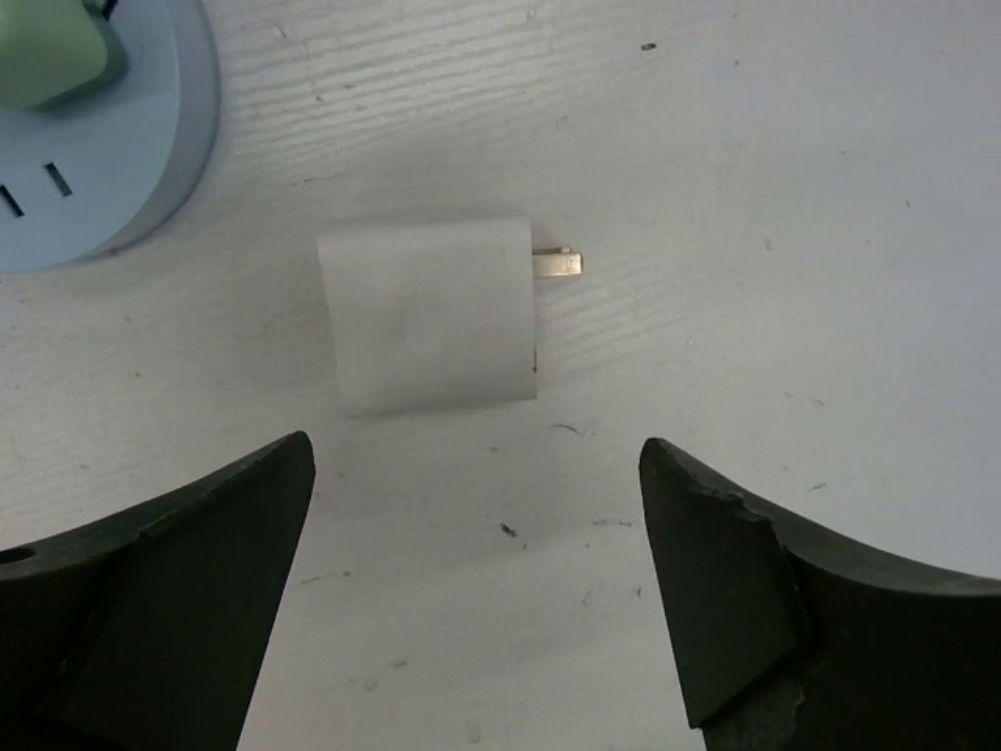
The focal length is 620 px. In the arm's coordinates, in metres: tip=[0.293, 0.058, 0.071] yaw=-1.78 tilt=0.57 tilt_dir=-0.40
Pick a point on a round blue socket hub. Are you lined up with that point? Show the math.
Round blue socket hub: at (99, 168)
Spot straight below the gripper: (467, 410)
Gap right in the image ≈ -0.086 m
Gap up in the image ≈ 0.065 m
Image right, in the arm's axes = (cos(yaw), sin(yaw)) = (cos(-1.78), sin(-1.78)) = (-0.208, -0.978)
Image up, in the arm's axes = (-sin(yaw), cos(yaw)) = (0.978, -0.208)
Move = gap right * image right + gap up * image up = -0.086 * (-0.208, -0.978) + 0.065 * (0.978, -0.208) = (0.081, 0.071) m
Target = tip + move = (0.293, 0.058) + (0.081, 0.071) = (0.374, 0.129) m
Distance to move = sqrt(0.081^2 + 0.071^2) = 0.108 m
Lined up (within 0.02 m)? 0.108 >= 0.02, so no
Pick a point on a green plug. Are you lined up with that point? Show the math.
Green plug: at (60, 50)
Spot straight below the gripper: (467, 410)
Gap right in the image ≈ -0.075 m
Gap up in the image ≈ 0.085 m
Image right, in the arm's axes = (cos(yaw), sin(yaw)) = (cos(-1.78), sin(-1.78)) = (-0.208, -0.978)
Image up, in the arm's axes = (-sin(yaw), cos(yaw)) = (0.978, -0.208)
Move = gap right * image right + gap up * image up = -0.075 * (-0.208, -0.978) + 0.085 * (0.978, -0.208) = (0.099, 0.056) m
Target = tip + move = (0.293, 0.058) + (0.099, 0.056) = (0.392, 0.114) m
Distance to move = sqrt(0.099^2 + 0.056^2) = 0.114 m
Lined up (within 0.02 m)? 0.114 >= 0.02, so no
